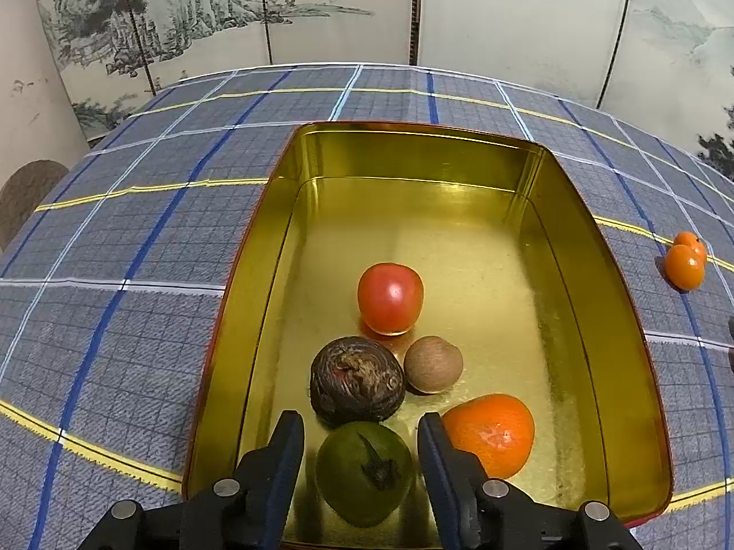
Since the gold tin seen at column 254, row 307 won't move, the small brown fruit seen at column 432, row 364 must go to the left in the image to meet it.
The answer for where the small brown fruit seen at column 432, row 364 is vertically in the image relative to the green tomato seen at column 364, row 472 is up.
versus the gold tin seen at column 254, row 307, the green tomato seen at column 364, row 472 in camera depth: closer
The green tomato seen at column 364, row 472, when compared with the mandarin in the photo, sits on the left.
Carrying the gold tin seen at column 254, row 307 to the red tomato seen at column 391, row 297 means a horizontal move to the right in the frame.
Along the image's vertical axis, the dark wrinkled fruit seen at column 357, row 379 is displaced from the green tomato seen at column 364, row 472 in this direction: up.
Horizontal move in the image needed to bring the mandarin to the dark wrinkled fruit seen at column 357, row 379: left.
